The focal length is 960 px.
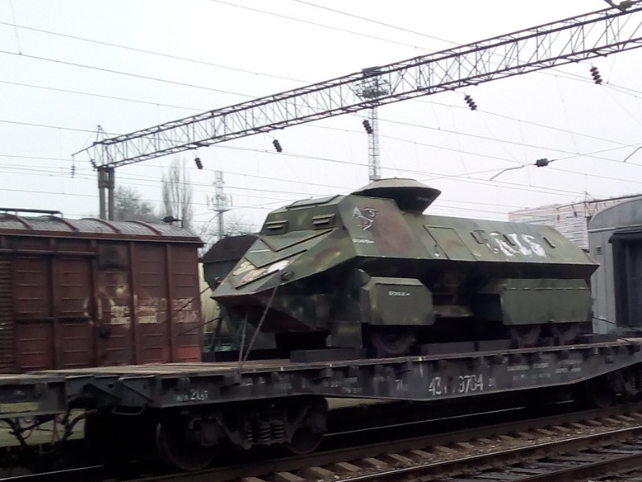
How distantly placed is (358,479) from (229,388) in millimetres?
1828

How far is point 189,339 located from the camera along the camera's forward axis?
622 inches

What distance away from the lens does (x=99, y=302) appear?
576 inches

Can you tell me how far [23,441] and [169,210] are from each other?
29730 millimetres

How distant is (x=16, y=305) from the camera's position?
541 inches

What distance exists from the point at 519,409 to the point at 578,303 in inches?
82.6

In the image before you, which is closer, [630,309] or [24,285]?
[24,285]

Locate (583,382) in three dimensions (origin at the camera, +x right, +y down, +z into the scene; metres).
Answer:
(4.31, 2.31, 15.37)

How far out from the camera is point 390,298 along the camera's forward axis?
11.8 meters

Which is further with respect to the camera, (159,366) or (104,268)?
(104,268)

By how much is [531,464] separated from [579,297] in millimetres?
5093

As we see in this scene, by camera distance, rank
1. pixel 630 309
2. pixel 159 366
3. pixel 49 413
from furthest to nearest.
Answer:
pixel 630 309 → pixel 159 366 → pixel 49 413

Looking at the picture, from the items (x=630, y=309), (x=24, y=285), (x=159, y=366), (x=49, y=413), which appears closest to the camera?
(x=49, y=413)

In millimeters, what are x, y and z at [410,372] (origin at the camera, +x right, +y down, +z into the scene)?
(1117, 1635, 11763)

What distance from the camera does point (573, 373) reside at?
45.7 ft

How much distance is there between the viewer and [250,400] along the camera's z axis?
1049 centimetres

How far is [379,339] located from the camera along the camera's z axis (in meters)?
12.1

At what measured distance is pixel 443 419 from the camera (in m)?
14.5

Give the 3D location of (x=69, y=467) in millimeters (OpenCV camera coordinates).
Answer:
(-3007, 2719, 11485)

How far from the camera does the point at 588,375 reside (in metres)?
14.1

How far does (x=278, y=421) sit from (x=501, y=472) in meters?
2.68

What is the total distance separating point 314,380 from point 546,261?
4.96 metres
